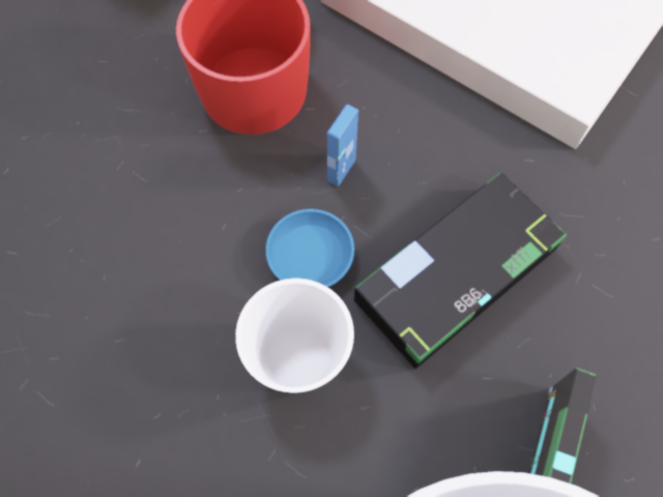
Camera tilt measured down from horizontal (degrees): 67 deg
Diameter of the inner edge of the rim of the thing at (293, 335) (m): 0.059 m
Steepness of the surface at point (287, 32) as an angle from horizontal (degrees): 86 deg
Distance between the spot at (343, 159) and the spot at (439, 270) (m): 0.094 m
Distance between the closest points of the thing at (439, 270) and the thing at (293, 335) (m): 0.022 m
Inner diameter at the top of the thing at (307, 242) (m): 0.052 m
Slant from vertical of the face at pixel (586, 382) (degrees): 89 deg
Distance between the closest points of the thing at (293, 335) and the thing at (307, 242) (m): 0.015 m
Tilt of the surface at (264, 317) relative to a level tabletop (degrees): 77 deg
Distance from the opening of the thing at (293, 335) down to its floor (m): 0.047 m
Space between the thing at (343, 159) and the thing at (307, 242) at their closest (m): 0.025 m
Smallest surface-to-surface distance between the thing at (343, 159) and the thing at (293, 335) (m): 0.086 m
